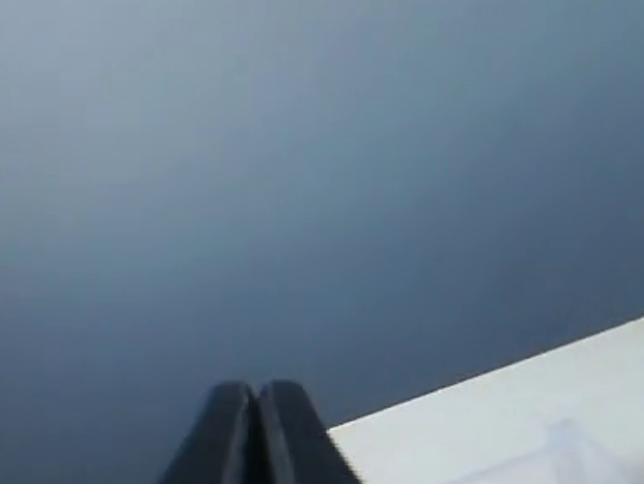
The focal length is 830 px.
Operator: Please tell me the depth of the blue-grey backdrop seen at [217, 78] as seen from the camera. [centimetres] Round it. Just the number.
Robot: 87
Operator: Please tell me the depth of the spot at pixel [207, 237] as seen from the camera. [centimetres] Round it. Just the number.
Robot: 92
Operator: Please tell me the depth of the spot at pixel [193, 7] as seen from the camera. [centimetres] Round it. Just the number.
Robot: 84
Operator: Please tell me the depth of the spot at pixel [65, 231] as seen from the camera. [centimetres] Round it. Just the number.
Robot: 86
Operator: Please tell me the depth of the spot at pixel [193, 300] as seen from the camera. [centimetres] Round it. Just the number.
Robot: 93
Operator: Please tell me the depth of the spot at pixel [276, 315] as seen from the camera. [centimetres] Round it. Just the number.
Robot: 97
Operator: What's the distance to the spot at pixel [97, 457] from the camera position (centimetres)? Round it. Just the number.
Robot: 95
